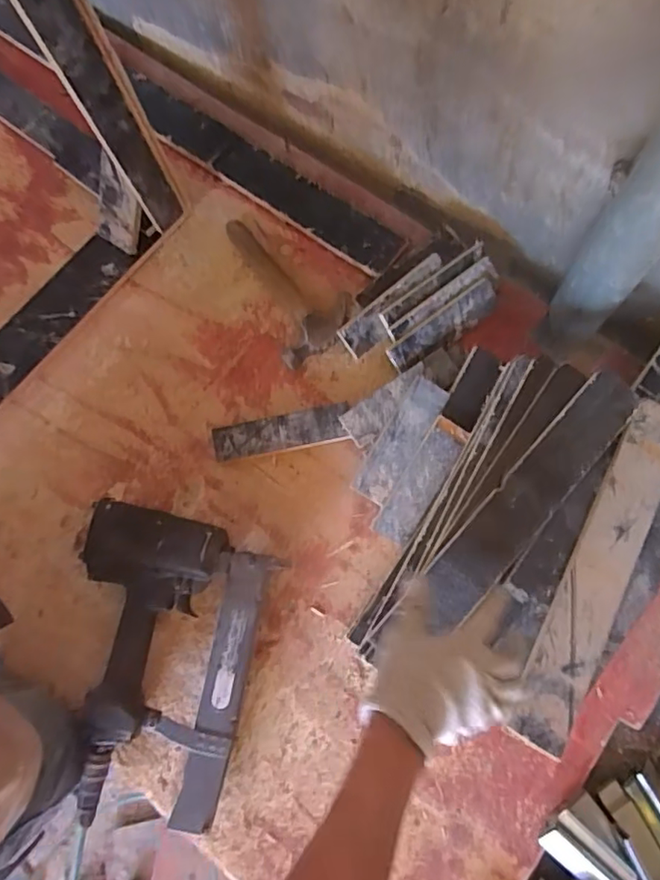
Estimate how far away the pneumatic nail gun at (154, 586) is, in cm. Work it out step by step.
Edges: (169, 512), (91, 822)
True size ≈ 36.2 cm
Size in pixels = √((169 - 91)² + (822 - 512)²) = 320 px
Focal length ≈ 580 px
Depth = focal length · true size / size in pixels = 580 · 36.2 / 320 = 65.6 cm
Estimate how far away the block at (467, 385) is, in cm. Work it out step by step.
Edges: (490, 353), (453, 424)
True size ≈ 10.2 cm
Size in pixels = √((490 - 453)² + (424 - 353)²) = 80 px
Depth = focal length · true size / size in pixels = 580 · 10.2 / 80 = 74.0 cm
